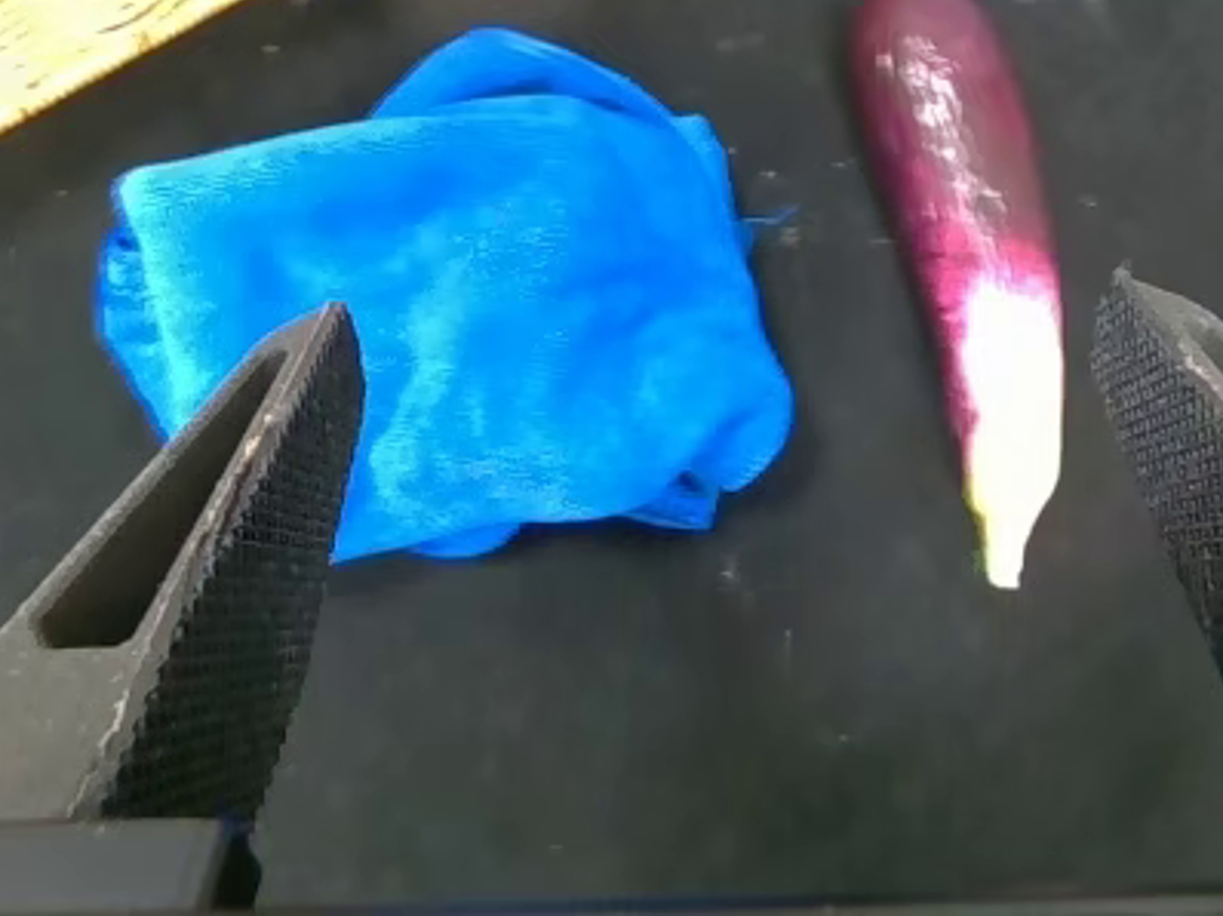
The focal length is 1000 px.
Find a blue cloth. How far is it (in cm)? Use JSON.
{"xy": [453, 336], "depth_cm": 23.2}
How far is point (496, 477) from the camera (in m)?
0.231
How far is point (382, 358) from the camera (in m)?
0.230
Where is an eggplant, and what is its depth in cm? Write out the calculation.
Pixel: (960, 176)
Opposite edges: (922, 290), (1053, 254)
Apparent size = sqrt((1053 - 922)^2 + (290 - 254)^2) = 136 px
Actual size: about 3.5 cm
Distance from the camera = focal length * actual size / apparent size = 1000 * 3.5 / 136 = 25.7 cm
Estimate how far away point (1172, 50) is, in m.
0.317
